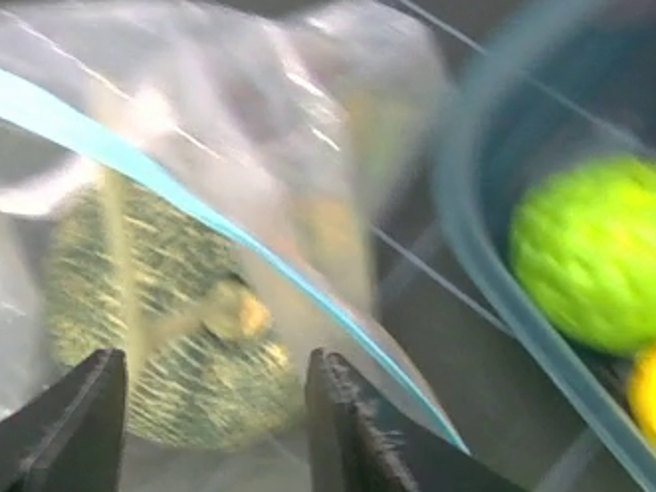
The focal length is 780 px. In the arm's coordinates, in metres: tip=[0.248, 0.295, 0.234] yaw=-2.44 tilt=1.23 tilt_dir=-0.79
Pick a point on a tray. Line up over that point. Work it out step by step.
Tray: at (577, 84)
Going straight down, the gripper lands at: (323, 476)
Offset right in the picture: about 0.131 m
Offset up in the picture: about 0.181 m
Picture right, in the arm's axes = (cos(yaw), sin(yaw)) = (cos(-2.44), sin(-2.44)) = (-0.764, -0.645)
Picture up, in the arm's axes = (-sin(yaw), cos(yaw)) = (0.645, -0.764)
Move = offset right * picture right + offset up * picture up = 0.131 * (-0.764, -0.645) + 0.181 * (0.645, -0.764) = (0.017, -0.223) m
New position = tip + move = (0.248, 0.295) + (0.017, -0.223) = (0.265, 0.072) m
Length of the move = sqrt(0.017^2 + (-0.223)^2) = 0.224 m
Lined up before the move (within 0.02 m)? 0.224 >= 0.02, so no
